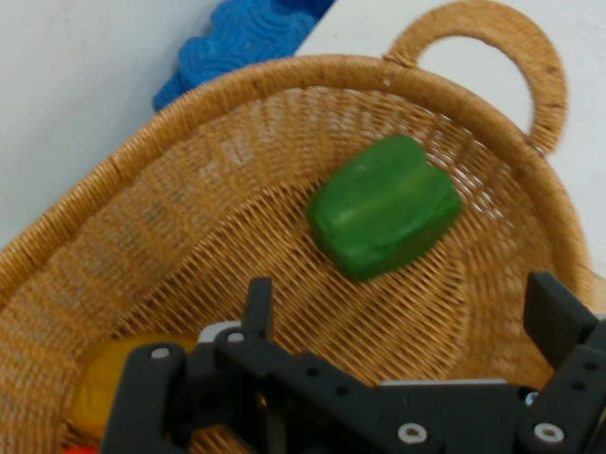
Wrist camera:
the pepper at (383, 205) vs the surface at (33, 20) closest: The pepper at (383, 205)
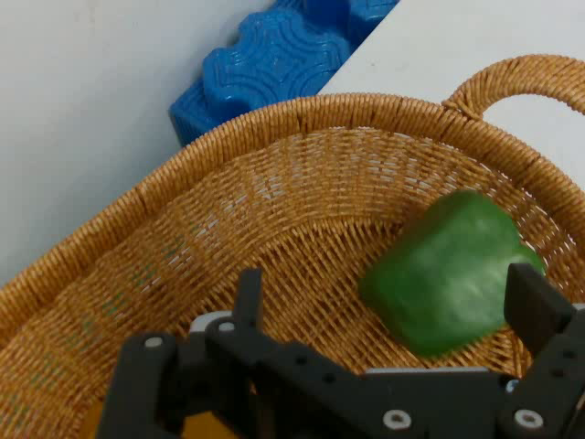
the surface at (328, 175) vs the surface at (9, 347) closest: The surface at (9, 347)
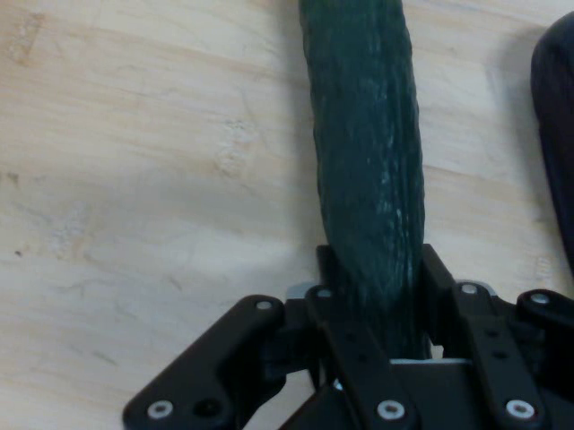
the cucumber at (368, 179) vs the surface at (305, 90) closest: The cucumber at (368, 179)
